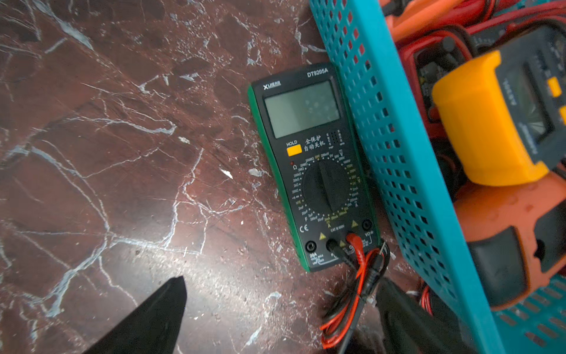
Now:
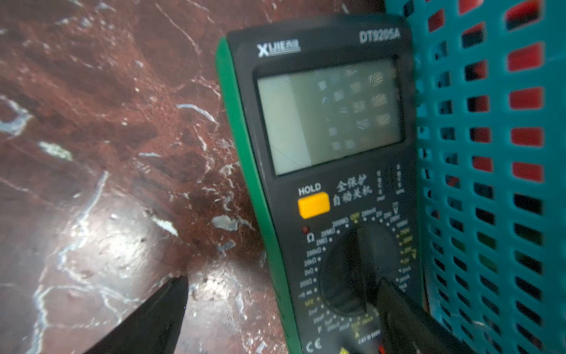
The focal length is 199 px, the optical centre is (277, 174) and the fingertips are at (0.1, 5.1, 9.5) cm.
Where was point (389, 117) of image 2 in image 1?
[331, 108]
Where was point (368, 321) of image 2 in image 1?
[335, 218]
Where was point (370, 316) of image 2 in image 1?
[335, 215]
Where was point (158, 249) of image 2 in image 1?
[223, 185]
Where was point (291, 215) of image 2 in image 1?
[284, 155]
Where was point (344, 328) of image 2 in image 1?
[320, 220]
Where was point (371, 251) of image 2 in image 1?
[329, 176]
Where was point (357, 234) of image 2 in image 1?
[319, 166]
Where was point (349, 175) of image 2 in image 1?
[311, 136]
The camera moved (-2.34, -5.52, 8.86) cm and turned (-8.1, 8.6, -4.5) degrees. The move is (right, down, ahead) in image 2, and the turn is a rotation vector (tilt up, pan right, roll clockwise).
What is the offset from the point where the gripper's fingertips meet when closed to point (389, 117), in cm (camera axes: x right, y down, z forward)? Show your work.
Match in image 1: (331, 108)
Lens distortion: small
Corrected for the turn = (331, 108) rotated by (8.1, -8.6, 4.5) degrees = (308, 81)
Disparity in x = 308 − 389 = -81 px
Pixels from centre = 308 − 277 = 31 px
Depth = (focal length × move right − pixels from centre × move ahead) / disparity = (199 × (-2.34) − 31 × 8.86) / (-81) = (-465.66 − 274.66) / (-81) = -740.32 / (-81) = 9.1 cm
Right of the camera ≈ 5.1 cm
Down from the camera ≈ -2.4 cm
Offset = (right, down, depth) − fingertips = (5.1, -2.4, 9.1) − (0.1, 5.1, 9.5) = (5.0, -7.5, -0.4) cm
Between the fingers? no
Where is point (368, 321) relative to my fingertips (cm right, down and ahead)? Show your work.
Match in image 1: (335, 218)
Lens distortion: small
Corrected for the turn = (335, 218) rotated by (8.1, -8.6, 4.5) degrees = (300, 191)
Disparity in y = 191 − 321 = -130 px
Pixels from centre = 191 − 174 = 17 px
Depth = (focal length × move down − pixels from centre × move ahead) / disparity = (199 × (-5.52) − 17 × 8.86) / (-130) = (-1098.48 − 150.62) / (-130) = -1249.1 / (-130) = 9.6 cm
Right of the camera ≈ 4.4 cm
Down from the camera ≈ 6.6 cm
Offset = (right, down, depth) − fingertips = (4.4, 6.6, 9.6) − (0.1, 5.1, 9.5) = (4.3, 1.5, 0.1) cm
Between the fingers? maybe
